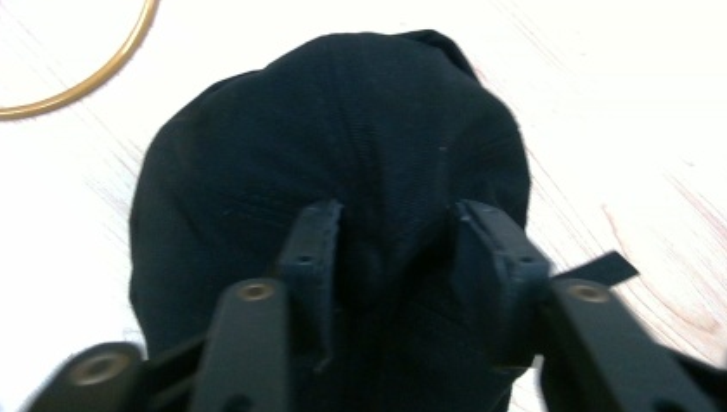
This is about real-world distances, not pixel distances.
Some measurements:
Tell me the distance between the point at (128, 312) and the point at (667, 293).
0.293 m
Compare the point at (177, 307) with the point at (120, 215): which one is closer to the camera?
the point at (177, 307)
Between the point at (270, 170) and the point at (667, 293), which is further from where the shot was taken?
the point at (667, 293)
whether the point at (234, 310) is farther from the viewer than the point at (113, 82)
no
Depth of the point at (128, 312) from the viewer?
0.186 m
